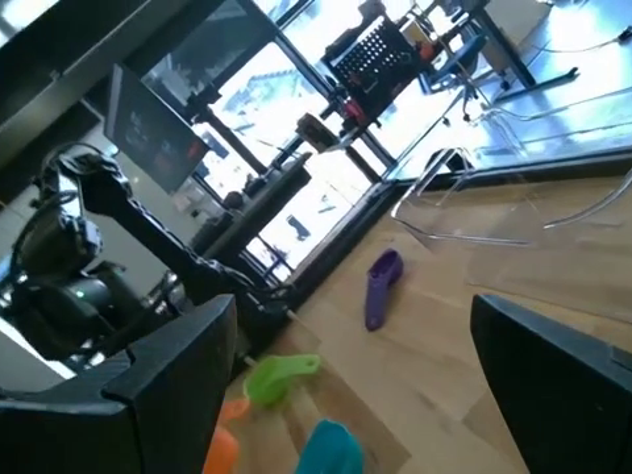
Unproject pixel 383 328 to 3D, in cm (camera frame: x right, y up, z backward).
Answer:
(8.1, -10.9, -51.1)

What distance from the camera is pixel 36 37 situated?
9.694ft

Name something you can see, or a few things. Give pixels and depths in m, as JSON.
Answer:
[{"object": "purple cup", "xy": [382, 286], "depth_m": 0.553}, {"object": "wooden worktop", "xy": [439, 308], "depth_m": 0.460}]

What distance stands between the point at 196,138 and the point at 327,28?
2851 millimetres

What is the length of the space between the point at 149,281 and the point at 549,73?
3.258 m

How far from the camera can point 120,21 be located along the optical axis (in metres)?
3.091

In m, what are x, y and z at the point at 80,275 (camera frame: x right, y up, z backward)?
(-0.240, -0.040, -0.435)

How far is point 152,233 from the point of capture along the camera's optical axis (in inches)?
27.31

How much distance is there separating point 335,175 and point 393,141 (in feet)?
1.964

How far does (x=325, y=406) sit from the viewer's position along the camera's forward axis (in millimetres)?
479

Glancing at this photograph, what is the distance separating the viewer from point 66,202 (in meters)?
0.517

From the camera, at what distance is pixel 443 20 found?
2822 millimetres

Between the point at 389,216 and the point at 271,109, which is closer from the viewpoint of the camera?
the point at 389,216

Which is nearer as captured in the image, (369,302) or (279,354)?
(369,302)

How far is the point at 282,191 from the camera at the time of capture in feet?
4.096

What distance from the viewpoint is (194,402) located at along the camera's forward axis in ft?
0.259

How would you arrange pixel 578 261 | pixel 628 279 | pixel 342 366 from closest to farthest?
pixel 628 279 < pixel 578 261 < pixel 342 366

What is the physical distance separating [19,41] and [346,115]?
232.2 cm
